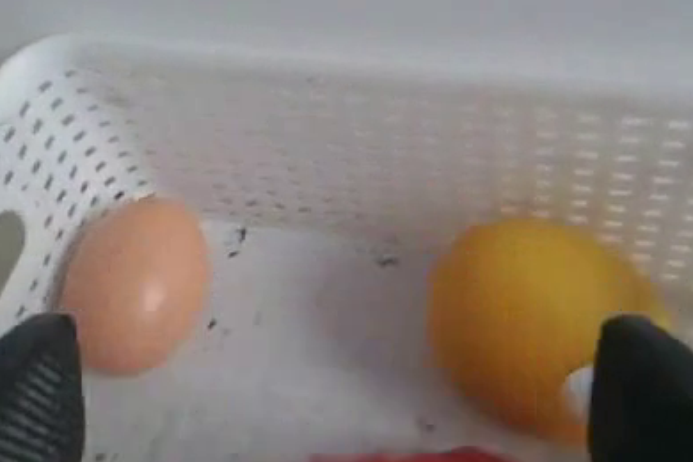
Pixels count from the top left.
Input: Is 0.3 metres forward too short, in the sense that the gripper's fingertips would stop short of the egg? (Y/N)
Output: N
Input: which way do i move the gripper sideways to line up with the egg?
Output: left
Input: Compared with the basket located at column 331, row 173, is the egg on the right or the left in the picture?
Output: left
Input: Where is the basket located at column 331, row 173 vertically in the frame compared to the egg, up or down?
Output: up
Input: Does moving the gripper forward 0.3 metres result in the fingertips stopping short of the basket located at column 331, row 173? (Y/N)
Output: N
